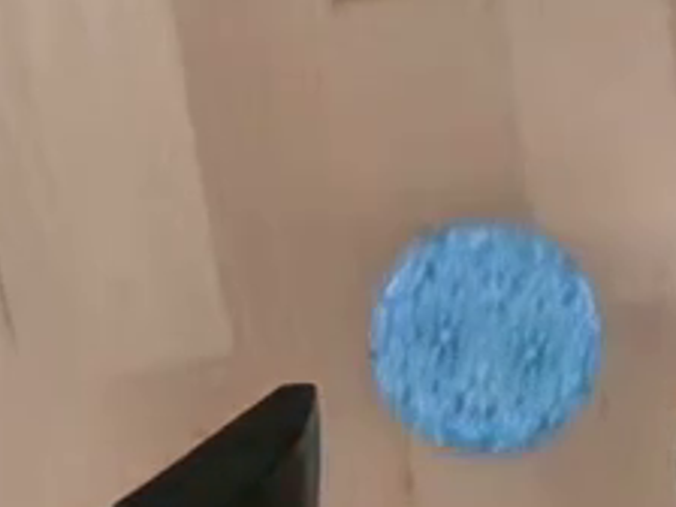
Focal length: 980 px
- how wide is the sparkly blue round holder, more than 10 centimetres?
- no
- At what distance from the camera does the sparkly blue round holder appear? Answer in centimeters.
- 25.7 centimetres
